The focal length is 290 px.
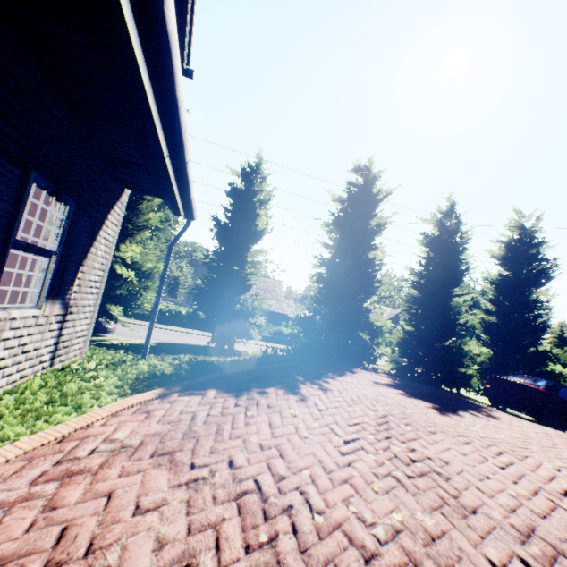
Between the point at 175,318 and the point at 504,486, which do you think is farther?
the point at 175,318

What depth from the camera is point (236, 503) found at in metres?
2.27

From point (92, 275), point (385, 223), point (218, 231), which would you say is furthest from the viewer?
point (385, 223)

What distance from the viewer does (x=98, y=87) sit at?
2.96 m

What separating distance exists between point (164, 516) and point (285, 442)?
5.47 feet

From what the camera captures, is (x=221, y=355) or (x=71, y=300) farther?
(x=221, y=355)

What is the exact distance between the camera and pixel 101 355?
19.0ft

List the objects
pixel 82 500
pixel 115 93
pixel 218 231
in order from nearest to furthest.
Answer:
pixel 82 500 → pixel 115 93 → pixel 218 231

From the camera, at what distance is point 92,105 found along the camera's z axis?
3280 millimetres

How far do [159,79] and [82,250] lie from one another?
10.9ft

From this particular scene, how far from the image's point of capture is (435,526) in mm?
2420

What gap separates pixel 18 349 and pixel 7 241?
1437 millimetres

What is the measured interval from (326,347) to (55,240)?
1159 centimetres

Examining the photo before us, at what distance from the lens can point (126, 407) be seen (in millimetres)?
3549

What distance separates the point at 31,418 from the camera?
3064 mm

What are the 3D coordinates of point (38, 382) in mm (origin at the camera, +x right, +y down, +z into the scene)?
(-3312, 1338, 3864)

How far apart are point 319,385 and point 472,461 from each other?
10.4ft

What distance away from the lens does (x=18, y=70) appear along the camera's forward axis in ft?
8.49

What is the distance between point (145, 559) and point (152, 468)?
889 millimetres

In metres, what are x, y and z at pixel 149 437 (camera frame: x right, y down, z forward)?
(-1.40, 1.62, 2.99)

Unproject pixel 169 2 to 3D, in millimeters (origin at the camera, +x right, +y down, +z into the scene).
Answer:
(-702, -1734, 1773)

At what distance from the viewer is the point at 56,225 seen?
3901 millimetres

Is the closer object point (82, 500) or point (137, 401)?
point (82, 500)
